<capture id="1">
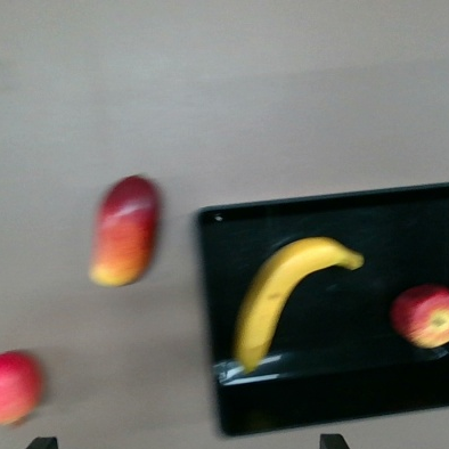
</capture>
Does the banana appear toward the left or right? right
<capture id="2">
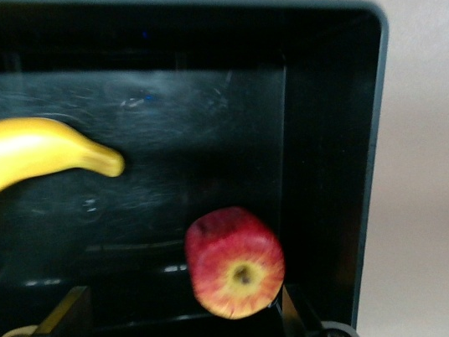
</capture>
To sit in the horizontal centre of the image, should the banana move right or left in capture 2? right
